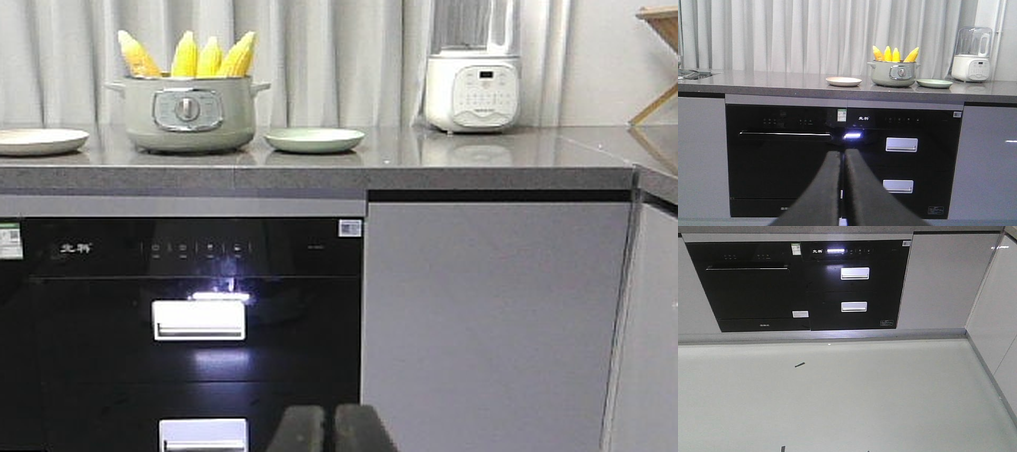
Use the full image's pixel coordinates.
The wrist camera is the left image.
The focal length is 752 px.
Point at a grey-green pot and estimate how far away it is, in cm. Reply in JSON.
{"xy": [188, 117], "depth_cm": 130.7}
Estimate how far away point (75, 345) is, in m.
1.35
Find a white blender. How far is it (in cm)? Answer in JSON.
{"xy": [475, 55], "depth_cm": 164.2}
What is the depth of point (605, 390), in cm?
140.8
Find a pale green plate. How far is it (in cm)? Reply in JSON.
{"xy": [316, 140], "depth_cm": 136.5}
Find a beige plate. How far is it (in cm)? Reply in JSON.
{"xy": [29, 143], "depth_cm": 130.4}
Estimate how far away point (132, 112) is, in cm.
135.2
